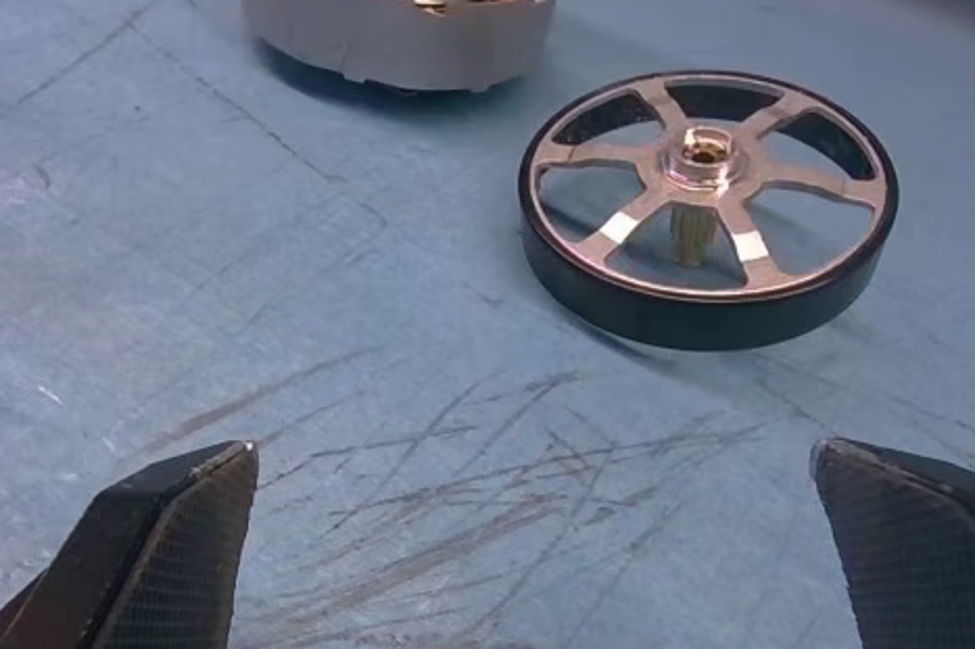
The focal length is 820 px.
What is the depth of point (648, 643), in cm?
13.8
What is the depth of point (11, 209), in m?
0.184
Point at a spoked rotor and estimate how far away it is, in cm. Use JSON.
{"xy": [704, 174], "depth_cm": 18.5}
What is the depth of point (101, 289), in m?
0.172
